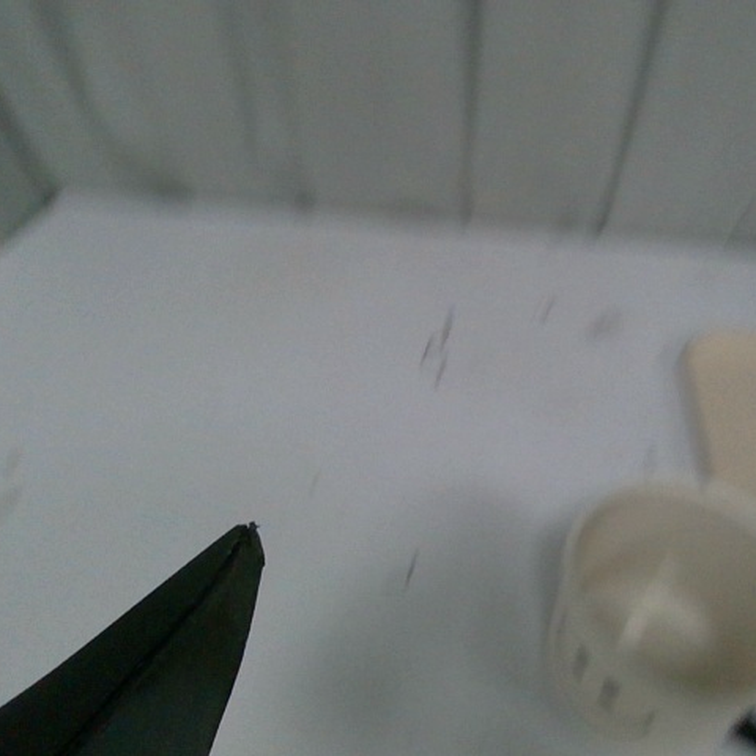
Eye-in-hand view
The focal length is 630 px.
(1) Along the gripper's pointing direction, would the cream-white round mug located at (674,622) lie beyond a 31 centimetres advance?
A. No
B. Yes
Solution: A
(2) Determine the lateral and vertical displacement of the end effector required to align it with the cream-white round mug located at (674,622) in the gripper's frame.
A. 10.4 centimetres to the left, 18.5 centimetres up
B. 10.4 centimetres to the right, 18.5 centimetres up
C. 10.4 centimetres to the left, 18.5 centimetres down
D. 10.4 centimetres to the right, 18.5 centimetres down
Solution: D
